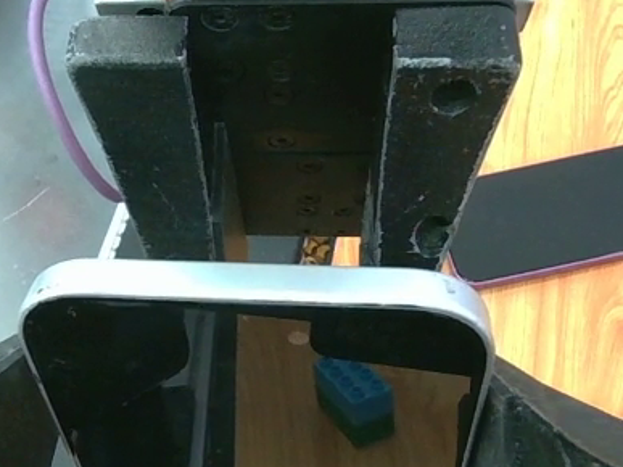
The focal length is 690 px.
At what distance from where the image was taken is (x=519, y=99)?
1.525 feet

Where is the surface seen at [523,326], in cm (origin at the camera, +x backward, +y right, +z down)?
(-37.9, 11.5, 5.0)

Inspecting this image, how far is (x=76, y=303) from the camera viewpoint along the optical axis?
98mm

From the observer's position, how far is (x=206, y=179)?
13.6 cm

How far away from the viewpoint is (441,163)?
0.132 metres

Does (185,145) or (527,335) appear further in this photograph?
(527,335)

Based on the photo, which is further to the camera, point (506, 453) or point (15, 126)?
point (15, 126)

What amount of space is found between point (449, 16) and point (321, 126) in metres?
0.039

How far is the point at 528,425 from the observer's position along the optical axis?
91 mm

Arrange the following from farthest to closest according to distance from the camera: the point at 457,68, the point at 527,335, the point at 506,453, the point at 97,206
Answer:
the point at 97,206, the point at 527,335, the point at 457,68, the point at 506,453

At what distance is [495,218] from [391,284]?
1.079 ft

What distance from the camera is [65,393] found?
0.360 feet

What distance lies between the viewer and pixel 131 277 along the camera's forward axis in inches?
3.84

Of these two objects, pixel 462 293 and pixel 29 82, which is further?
pixel 29 82

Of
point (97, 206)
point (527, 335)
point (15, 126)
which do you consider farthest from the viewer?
point (15, 126)

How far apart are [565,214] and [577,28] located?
16.2 centimetres

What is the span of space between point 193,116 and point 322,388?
53 millimetres

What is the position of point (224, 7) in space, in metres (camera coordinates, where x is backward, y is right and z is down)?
(-0.119, -0.015, -0.039)

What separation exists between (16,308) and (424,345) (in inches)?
15.33

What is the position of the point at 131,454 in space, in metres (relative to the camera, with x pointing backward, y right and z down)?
(-0.120, -0.032, 0.040)

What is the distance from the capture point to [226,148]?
14.9 centimetres

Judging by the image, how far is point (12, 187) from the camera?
48.6 cm
